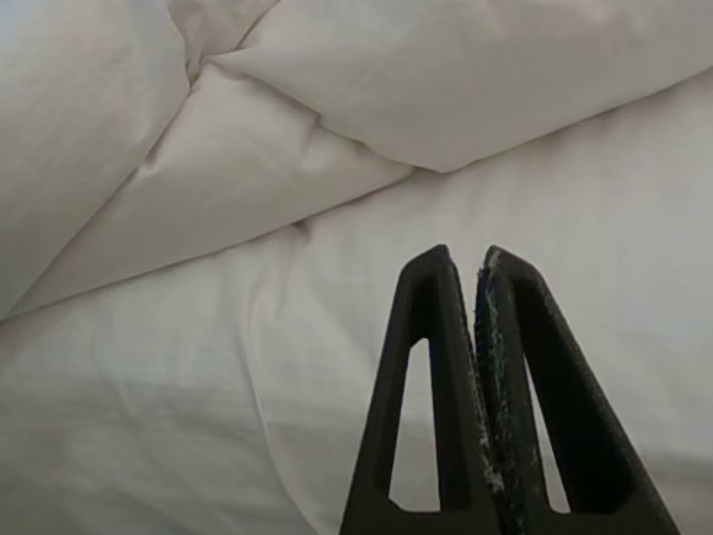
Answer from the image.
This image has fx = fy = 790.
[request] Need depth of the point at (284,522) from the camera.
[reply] 41.6 cm
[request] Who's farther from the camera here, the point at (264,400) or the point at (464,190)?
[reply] the point at (464,190)
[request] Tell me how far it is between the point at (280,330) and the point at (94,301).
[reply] 10.2 cm
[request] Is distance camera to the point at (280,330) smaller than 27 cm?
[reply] no
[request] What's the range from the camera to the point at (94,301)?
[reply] 43.2 cm
